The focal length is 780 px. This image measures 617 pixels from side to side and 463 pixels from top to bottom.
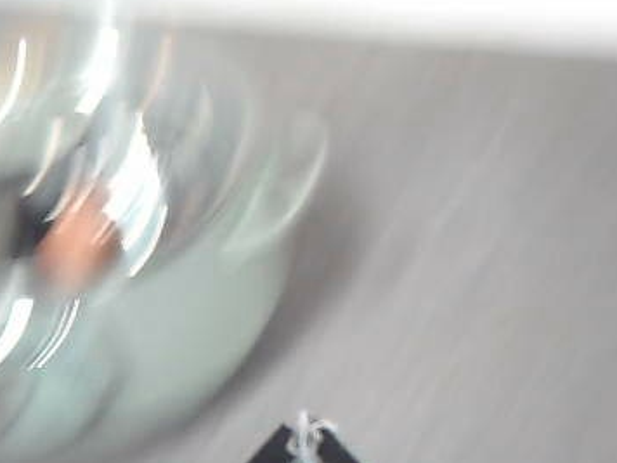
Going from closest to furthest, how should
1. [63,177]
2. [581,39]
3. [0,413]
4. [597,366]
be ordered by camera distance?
[0,413] → [597,366] → [63,177] → [581,39]

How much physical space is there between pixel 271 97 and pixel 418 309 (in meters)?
0.289

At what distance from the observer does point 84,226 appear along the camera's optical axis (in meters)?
0.529

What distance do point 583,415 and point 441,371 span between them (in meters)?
0.087

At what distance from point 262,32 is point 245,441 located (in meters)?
0.475

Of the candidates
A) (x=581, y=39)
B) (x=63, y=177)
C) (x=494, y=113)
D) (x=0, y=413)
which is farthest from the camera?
(x=581, y=39)

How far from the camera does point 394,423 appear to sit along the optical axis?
1.516 feet

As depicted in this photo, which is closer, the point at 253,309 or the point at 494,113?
the point at 253,309

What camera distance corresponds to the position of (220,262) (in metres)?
0.441

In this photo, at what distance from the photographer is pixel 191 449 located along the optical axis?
46.3 centimetres

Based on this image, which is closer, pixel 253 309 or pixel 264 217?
pixel 264 217

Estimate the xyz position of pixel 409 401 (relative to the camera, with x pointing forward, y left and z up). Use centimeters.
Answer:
(47.3, -6.2, -10.4)

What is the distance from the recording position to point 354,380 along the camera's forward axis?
1.607ft

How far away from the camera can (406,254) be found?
0.570 meters

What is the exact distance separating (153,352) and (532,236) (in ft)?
0.957

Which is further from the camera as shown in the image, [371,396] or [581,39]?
[581,39]

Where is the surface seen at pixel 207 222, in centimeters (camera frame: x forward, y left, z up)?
(42.0, 5.4, 0.5)

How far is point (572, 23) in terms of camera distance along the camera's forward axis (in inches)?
29.91

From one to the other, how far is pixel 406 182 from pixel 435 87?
0.130m

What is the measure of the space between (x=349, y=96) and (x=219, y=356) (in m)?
0.330

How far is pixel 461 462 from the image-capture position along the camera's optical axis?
43.9 cm

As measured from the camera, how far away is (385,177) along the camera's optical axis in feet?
2.082

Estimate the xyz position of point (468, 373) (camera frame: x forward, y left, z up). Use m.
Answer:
(0.484, -0.100, -0.089)
